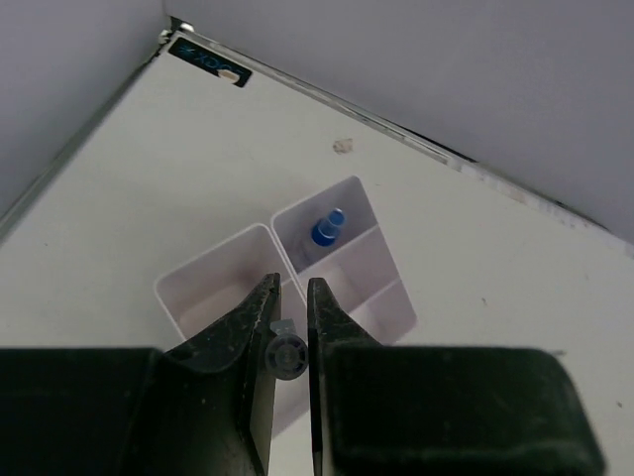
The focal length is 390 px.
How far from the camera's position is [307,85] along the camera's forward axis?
0.554 meters

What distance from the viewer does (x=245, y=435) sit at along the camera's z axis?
0.072 m

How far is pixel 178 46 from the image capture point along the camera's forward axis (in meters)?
0.515

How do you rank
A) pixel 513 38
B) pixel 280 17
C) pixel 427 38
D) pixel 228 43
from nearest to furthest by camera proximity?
pixel 513 38 → pixel 427 38 → pixel 280 17 → pixel 228 43

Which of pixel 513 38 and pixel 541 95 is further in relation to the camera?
pixel 541 95

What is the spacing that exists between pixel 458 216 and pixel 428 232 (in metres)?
0.055

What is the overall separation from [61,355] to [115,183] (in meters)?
0.444

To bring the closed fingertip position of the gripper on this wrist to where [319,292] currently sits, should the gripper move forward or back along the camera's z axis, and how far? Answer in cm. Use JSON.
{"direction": "back", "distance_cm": 2.5}

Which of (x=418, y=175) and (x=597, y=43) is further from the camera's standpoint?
(x=418, y=175)

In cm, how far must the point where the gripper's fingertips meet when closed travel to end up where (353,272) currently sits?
28.1

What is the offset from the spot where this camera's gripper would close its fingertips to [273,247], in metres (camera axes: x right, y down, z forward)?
(-0.023, -0.012, 0.160)

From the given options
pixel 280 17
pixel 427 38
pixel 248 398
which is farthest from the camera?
pixel 280 17

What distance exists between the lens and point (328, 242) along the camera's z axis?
34.4 cm

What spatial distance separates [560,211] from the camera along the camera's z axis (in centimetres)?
57.2

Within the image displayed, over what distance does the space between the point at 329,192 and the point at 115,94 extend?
346 millimetres

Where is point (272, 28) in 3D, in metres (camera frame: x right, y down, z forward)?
(-0.048, -0.279, 0.505)

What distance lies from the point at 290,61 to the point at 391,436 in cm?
57.9

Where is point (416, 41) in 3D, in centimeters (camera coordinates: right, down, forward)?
(12.5, -23.5, 45.2)

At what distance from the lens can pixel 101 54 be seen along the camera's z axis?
46.0 cm

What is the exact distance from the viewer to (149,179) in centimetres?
43.8

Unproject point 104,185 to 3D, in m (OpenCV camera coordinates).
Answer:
(-0.225, -0.061, 0.424)

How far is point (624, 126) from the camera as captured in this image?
1.455 feet

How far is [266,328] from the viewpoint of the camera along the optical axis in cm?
10.2

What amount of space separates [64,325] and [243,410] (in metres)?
0.375

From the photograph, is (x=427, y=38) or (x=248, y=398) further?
(x=427, y=38)

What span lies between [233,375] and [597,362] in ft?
1.900

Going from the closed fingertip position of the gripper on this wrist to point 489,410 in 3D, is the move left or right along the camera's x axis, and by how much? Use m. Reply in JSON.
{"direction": "right", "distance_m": 0.020}
